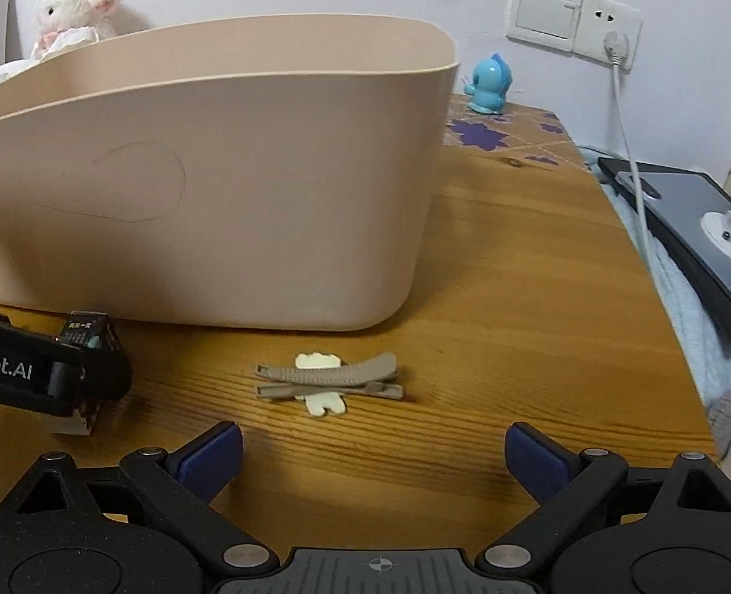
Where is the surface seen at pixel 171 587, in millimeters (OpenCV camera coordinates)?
(-26, 38, 46)

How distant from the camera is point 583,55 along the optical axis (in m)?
0.46

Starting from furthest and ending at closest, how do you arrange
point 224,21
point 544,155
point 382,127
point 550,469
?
point 544,155 > point 224,21 > point 382,127 > point 550,469

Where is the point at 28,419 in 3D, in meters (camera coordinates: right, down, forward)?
(-0.157, 0.053, 0.156)

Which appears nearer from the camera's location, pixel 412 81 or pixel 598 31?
pixel 412 81

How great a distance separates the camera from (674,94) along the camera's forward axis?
457 mm

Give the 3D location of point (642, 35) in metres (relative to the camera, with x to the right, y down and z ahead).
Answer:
(0.353, -0.348, 0.420)

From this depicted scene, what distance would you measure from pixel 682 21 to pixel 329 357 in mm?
617

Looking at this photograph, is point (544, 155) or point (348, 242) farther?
point (544, 155)

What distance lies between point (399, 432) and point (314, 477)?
0.04 meters

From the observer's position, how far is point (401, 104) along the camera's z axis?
123 millimetres

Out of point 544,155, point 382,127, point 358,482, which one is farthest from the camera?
point 544,155

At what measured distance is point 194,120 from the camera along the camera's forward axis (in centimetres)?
12.0

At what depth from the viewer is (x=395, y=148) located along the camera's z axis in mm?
134

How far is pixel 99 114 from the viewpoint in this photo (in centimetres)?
11.5

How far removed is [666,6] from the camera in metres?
0.38

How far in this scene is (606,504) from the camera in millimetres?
70

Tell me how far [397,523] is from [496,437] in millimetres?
54

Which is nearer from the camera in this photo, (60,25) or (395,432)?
(395,432)

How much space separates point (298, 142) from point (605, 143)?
0.56m

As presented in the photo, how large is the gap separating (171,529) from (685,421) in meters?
0.22

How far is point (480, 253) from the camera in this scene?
0.26m

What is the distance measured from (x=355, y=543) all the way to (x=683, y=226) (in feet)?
1.50
